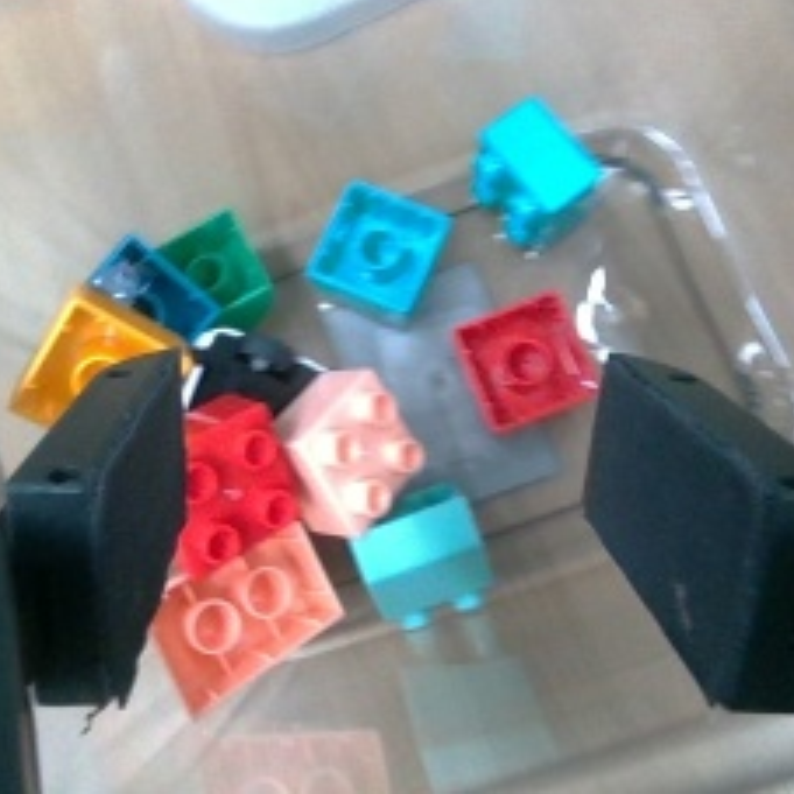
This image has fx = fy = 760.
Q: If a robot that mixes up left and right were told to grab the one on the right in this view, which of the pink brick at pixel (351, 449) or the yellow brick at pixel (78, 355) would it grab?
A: the yellow brick
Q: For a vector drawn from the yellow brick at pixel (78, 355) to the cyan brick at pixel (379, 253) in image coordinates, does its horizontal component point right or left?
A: right
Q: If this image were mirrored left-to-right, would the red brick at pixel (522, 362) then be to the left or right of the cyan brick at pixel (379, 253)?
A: left
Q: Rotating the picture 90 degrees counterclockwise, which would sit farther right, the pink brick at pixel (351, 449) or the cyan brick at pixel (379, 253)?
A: the pink brick
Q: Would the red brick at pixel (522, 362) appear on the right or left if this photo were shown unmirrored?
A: right
